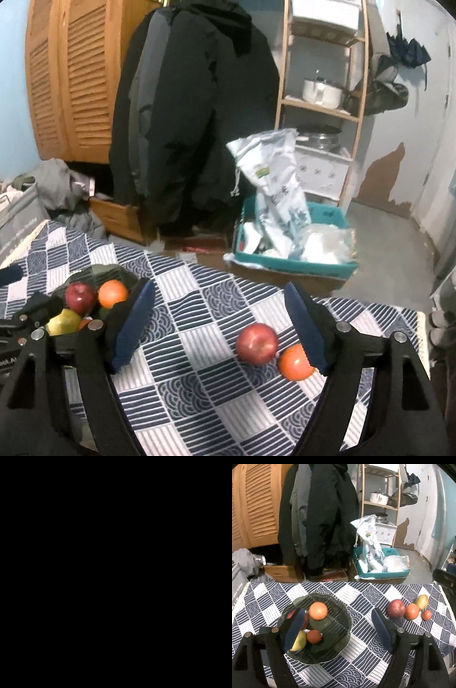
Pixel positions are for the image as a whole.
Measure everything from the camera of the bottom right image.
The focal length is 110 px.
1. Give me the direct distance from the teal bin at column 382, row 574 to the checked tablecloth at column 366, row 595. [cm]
~21.8 cm
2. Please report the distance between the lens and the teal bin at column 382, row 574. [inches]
~22.3 in
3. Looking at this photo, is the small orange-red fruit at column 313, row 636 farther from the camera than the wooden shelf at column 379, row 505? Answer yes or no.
No
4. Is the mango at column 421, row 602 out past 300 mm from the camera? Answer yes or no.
Yes
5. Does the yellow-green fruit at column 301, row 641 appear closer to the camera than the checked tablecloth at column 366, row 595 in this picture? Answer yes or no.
Yes
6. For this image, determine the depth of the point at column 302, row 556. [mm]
~607 mm
